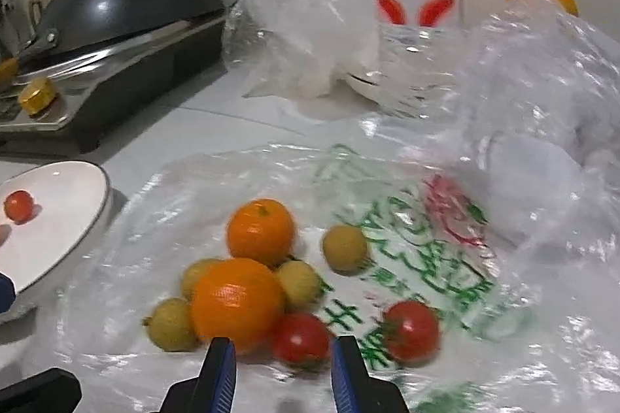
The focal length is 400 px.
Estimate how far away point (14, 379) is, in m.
0.184
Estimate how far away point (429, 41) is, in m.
0.233
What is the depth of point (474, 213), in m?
0.201
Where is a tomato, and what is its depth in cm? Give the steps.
Location: (300, 338)
Edges: (293, 369), (309, 313)
Span in pixels = sqrt((309 - 293)**2 + (369 - 313)**2) = 58 px
Real span ~ 2.5 cm
Distance = focal length * real span / span in pixels = 400 * 2.5 / 58 = 17.2 cm
